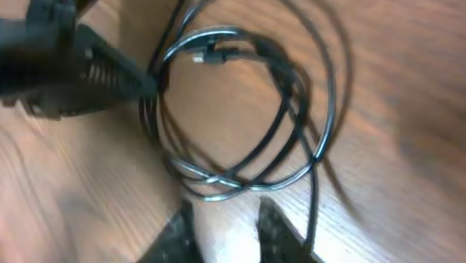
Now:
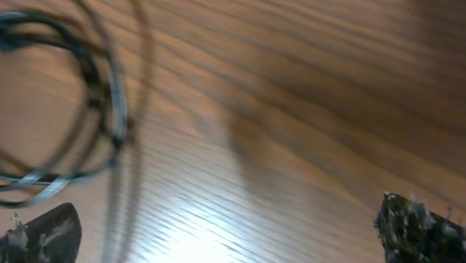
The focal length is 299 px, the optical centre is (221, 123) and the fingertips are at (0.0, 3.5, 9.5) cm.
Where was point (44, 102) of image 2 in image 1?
[238, 107]
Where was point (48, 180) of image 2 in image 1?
[234, 183]
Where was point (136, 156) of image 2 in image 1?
[328, 169]
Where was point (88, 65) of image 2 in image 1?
[285, 79]
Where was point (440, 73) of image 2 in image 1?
out of view
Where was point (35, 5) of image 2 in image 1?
[239, 23]
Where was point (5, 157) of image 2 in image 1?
[199, 152]
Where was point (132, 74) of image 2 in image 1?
[319, 86]
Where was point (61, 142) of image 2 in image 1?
[252, 148]
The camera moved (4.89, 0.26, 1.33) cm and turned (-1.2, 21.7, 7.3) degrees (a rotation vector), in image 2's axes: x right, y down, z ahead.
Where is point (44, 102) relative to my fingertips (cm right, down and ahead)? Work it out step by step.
In image 1: (238, 107)
Lens distortion: small
Corrected for the turn = (238, 107) rotated by (1.2, -21.7, -7.3) degrees = (119, 105)
Parallax in x = 119 - 44 = 75 px
Pixels from centre = 119 - 221 = -102 px
Depth = (focal length × move right - pixels from centre × move ahead) / parallax = (299 × 4.89 - (-102) × 1.33) / 75 = (1462.11 - (-135.66)) / 75 = 1597.77 / 75 = 21.3 cm
Right of the camera = (x - centre x) × depth / focal length = (44 - 221) × 21.3 / 299 = -12.6 cm
Down from the camera = (y - centre y) × depth / focal length = (102 - 123) × 21.3 / 299 = -1.5 cm
From the fingertips = (right, down, depth) - fingertips = (-12.6, -1.5, 21.3) - (0.0, 3.5, 9.5) = (-12.6, -5.0, 11.8) cm
Between the fingers? no
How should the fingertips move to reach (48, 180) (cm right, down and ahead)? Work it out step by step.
In image 1: (234, 183)
Lens distortion: small
Corrected for the turn = (234, 183) rotated by (1.2, -21.7, -7.3) degrees = (125, 185)
Parallax in x = 125 - 48 = 77 px
Pixels from centre = 125 - 221 = -96 px
Depth = (focal length × move right - pixels from centre × move ahead) / parallax = (299 × 4.89 - (-96) × 1.33) / 77 = (1462.11 - (-127.68)) / 77 = 1589.79 / 77 = 20.6 cm
Right of the camera ≈ -12.1 cm
Down from the camera ≈ 4.0 cm
From the fingertips = (right, down, depth) - fingertips = (-12.1, 4.0, 20.6) - (0.0, 3.5, 9.5) = (-12.1, 0.5, 11.1) cm
Between the fingers? no
